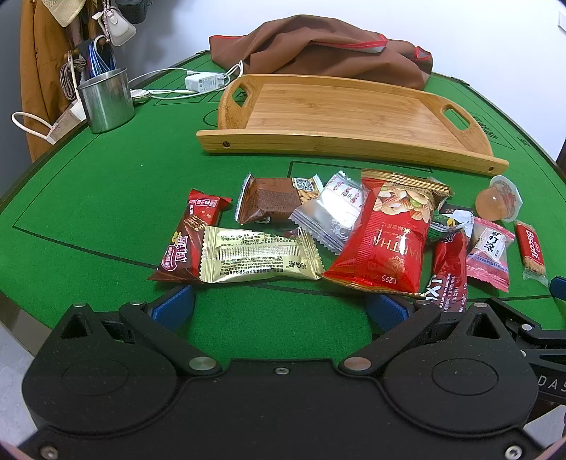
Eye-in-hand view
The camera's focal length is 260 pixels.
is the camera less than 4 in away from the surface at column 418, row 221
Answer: no
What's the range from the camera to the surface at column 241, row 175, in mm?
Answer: 247 mm
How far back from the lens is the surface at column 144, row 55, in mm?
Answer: 836 mm
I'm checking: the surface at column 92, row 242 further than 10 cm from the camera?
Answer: yes
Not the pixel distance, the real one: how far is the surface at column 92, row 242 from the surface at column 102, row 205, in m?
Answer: 0.050 m
